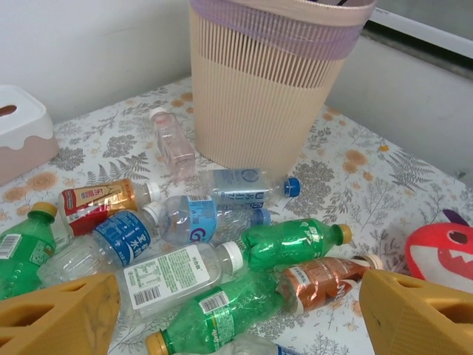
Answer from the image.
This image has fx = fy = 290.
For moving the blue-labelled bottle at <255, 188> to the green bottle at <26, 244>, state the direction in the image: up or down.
down
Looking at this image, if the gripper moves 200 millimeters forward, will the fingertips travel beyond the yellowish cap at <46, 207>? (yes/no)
no
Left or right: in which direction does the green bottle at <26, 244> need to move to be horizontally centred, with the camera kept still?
right
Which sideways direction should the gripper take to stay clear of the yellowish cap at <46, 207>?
right
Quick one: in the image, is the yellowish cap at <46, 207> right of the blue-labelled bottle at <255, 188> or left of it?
left
